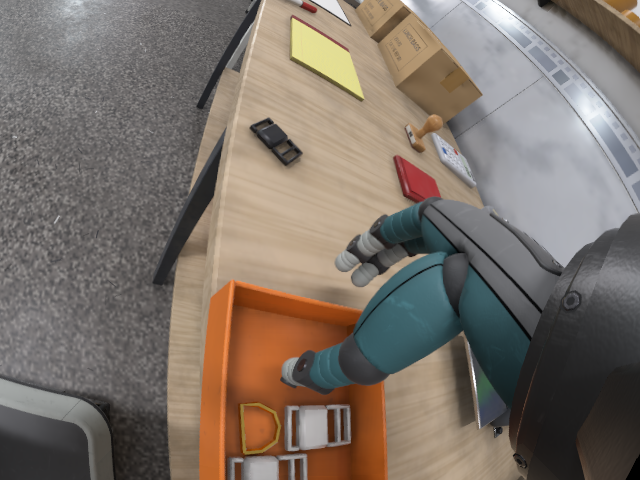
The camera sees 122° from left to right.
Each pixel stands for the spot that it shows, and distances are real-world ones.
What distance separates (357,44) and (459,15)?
2.116ft

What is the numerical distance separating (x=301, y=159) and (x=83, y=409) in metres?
0.70

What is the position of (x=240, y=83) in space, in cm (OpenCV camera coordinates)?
(-9.6, -18.9, 32.0)

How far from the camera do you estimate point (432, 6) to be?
40.41 inches

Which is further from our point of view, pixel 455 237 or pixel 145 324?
pixel 145 324

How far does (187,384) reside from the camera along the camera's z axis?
23.44 inches

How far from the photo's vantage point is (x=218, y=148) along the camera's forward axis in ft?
1.38

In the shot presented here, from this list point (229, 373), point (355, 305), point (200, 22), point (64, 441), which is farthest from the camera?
point (200, 22)

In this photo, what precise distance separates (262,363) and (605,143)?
814mm

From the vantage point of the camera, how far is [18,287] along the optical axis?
0.57 m

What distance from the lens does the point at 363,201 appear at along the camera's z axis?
350mm

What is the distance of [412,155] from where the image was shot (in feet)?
1.70

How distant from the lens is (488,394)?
0.951 ft

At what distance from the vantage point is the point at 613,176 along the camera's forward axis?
433 mm

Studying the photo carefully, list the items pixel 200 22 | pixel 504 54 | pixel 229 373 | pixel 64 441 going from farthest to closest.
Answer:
pixel 200 22 > pixel 504 54 > pixel 64 441 > pixel 229 373

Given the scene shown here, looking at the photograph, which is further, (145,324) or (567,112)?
(145,324)

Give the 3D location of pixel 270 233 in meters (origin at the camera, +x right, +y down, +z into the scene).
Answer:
(-0.041, -0.005, 0.246)

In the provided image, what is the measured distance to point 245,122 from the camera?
28.4 centimetres

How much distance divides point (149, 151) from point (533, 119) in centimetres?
134.5

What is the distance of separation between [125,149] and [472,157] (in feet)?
4.08

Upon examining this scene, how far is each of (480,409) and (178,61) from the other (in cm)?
189.0

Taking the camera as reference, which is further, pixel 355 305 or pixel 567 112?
pixel 567 112

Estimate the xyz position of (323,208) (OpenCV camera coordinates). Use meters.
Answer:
(0.004, -0.032, 0.300)
